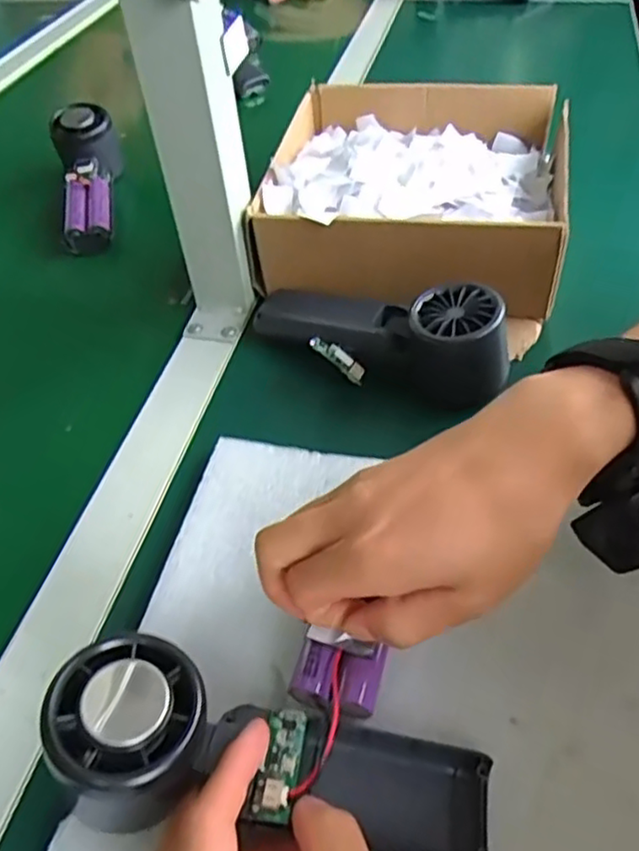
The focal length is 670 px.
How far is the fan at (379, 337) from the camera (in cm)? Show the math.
Edge pixels: (253, 327), (506, 317)
True size ≈ 15.7 cm
Size in the image = sqrt((506 - 253)^2 + (327 - 317)^2) = 253 px
Distance = focal length * true size / size in the image = 670 * 15.7 / 253 = 41.6 cm
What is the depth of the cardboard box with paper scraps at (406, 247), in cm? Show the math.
Edge pixels: (245, 221), (569, 221)
True size ≈ 24.2 cm
Size in the image = 569 - 245 = 324 px
Distance = focal length * true size / size in the image = 670 * 24.2 / 324 = 50.0 cm
